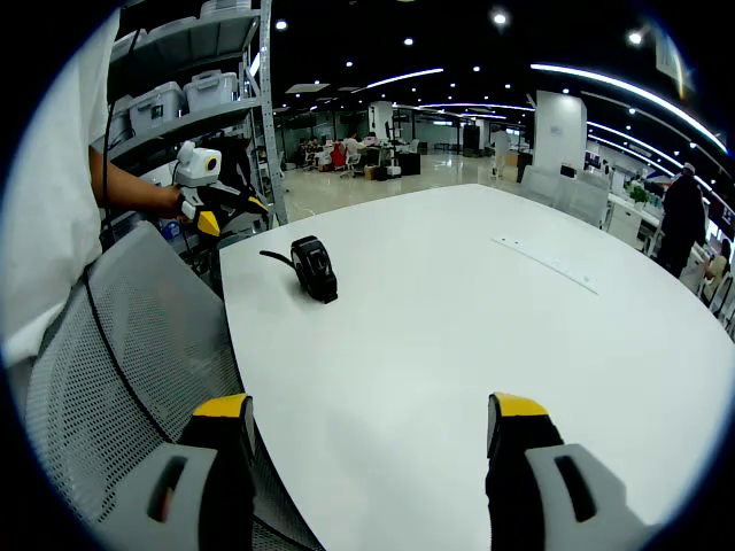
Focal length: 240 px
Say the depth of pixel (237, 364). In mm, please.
The distance from the camera to pixel (237, 364) is 275 mm.
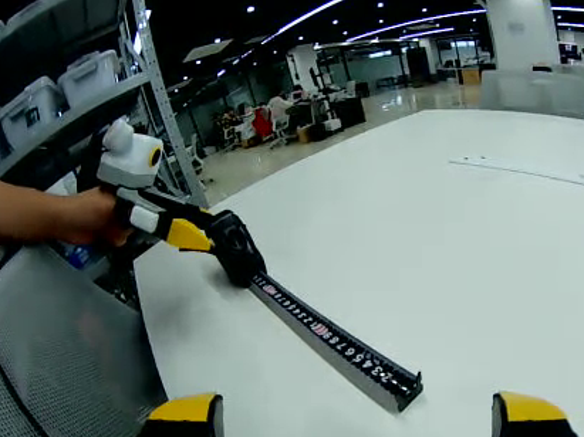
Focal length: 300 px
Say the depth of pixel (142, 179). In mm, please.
The distance from the camera to pixel (142, 179) is 339 mm.
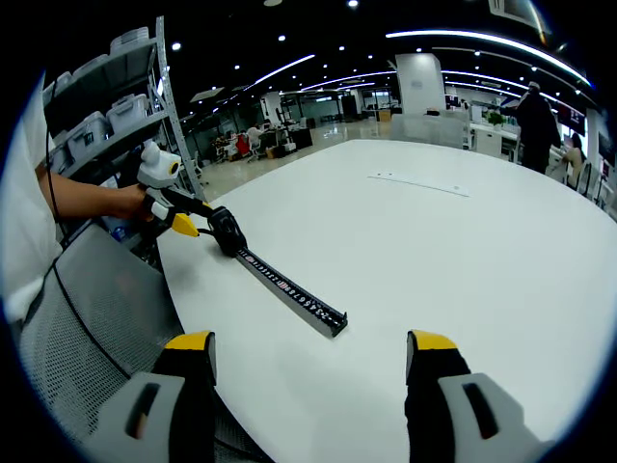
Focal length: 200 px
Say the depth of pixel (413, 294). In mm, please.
The distance from the camera to pixel (413, 294) is 225 mm.
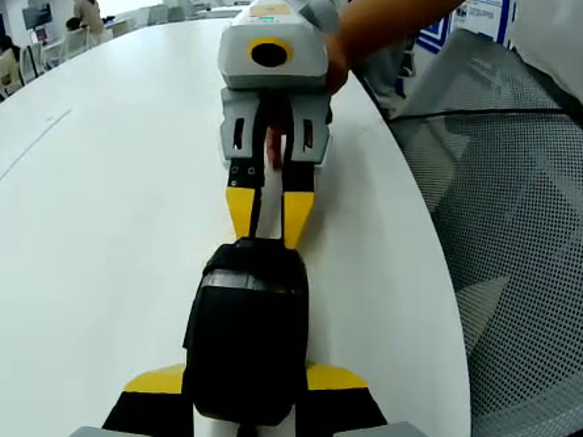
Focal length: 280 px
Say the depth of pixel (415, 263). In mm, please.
The distance from the camera to pixel (415, 263) is 219 mm.
